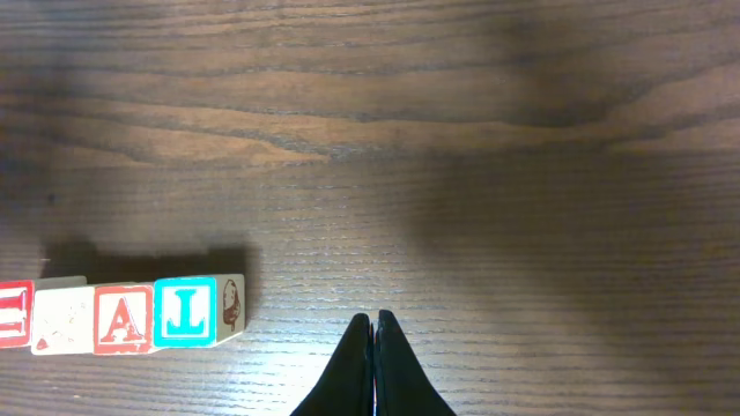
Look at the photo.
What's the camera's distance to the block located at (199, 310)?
about 16.3 centimetres
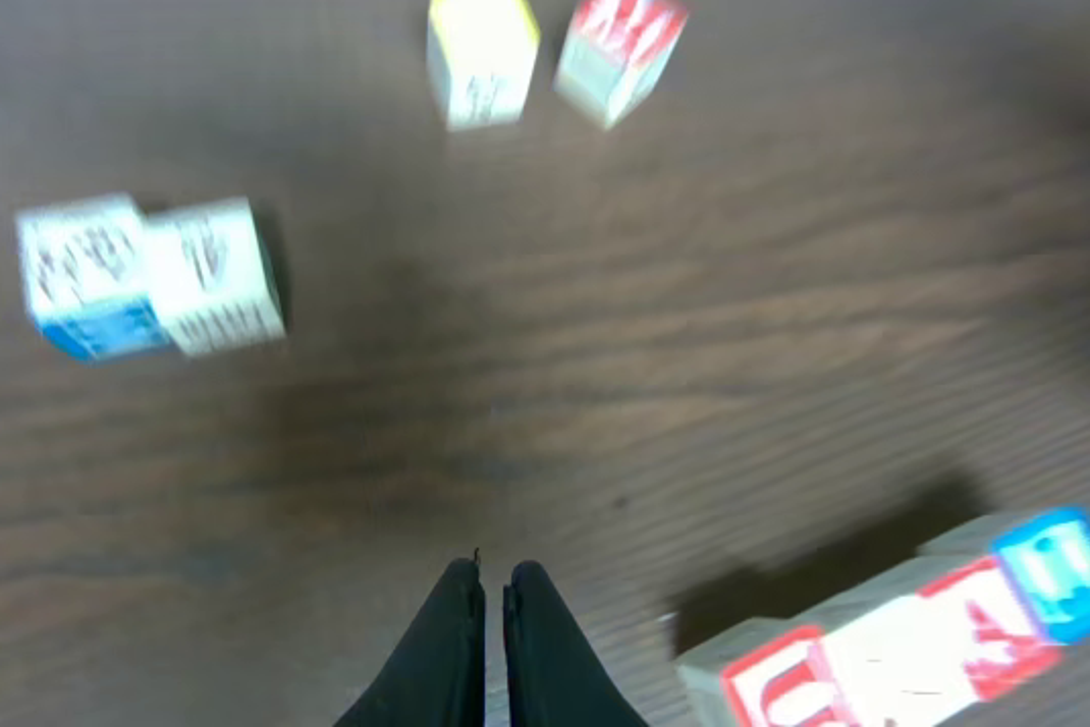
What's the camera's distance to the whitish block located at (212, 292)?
about 17.7 centimetres
